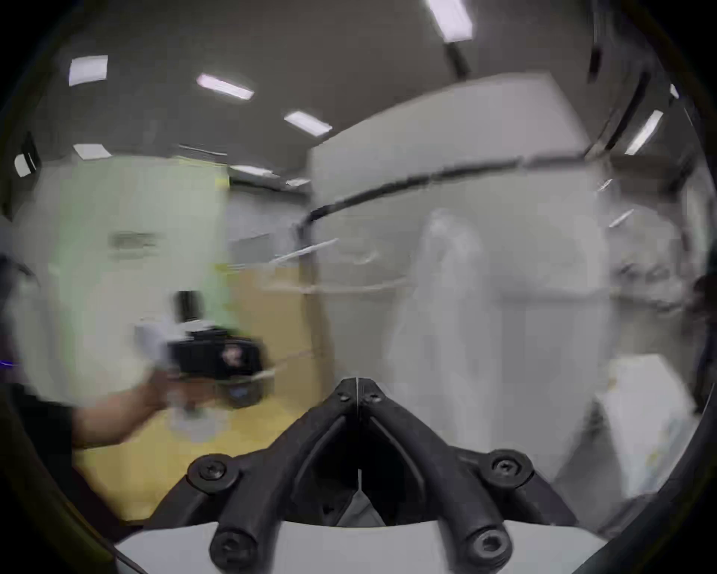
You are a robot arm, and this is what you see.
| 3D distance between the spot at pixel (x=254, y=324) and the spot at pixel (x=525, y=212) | 1407 millimetres |
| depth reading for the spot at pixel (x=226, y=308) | 1070 millimetres |
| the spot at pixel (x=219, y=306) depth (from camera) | 1040 millimetres |
